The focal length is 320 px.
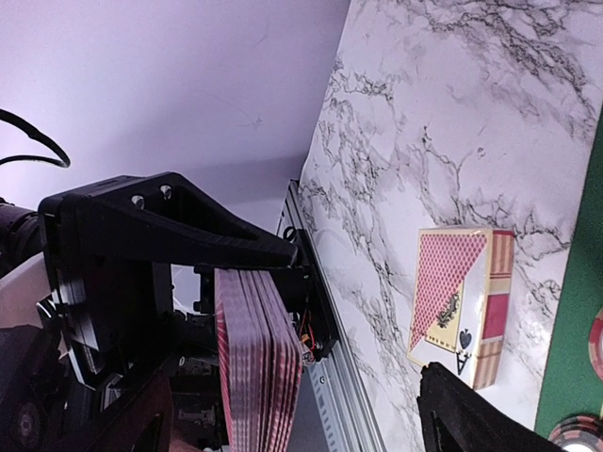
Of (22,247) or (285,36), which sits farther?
(285,36)

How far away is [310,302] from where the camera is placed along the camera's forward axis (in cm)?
41.8

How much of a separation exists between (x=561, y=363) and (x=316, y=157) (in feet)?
1.334

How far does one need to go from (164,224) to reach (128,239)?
1.4cm

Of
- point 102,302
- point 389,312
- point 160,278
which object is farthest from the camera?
point 389,312

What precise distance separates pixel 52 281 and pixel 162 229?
6.0cm

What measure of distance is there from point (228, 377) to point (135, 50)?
0.470 meters

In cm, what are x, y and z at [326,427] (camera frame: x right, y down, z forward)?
(4.1, 25.6, 35.4)

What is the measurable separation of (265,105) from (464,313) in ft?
1.418

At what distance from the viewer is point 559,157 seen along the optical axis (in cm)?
12.2

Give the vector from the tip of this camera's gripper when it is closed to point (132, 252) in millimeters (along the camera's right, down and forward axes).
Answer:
(-58, -42, 11)

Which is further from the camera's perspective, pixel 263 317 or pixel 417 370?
pixel 417 370

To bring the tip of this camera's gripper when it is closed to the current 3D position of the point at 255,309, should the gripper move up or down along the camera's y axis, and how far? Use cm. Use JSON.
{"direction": "up", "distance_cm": 2.7}

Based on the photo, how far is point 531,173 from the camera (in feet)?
0.456

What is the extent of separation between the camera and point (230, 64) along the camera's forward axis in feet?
1.428

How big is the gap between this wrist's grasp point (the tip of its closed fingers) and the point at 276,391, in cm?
1.4

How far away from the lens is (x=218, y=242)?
0.109 metres

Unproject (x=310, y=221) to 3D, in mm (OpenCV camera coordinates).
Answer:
(24, -3, 478)

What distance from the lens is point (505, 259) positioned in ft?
0.484

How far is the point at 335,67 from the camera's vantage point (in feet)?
1.349

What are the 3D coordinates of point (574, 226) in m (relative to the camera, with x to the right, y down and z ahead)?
(0.132, 0.001, 0.113)

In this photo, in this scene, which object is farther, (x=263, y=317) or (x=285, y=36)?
(x=285, y=36)

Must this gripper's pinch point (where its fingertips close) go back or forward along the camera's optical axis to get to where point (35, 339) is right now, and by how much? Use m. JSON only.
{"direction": "back", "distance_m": 0.017}

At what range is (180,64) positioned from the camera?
1.365ft

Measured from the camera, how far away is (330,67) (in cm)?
46.6

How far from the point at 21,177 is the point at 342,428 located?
656mm

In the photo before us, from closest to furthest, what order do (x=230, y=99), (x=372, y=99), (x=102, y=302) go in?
(x=102, y=302), (x=372, y=99), (x=230, y=99)
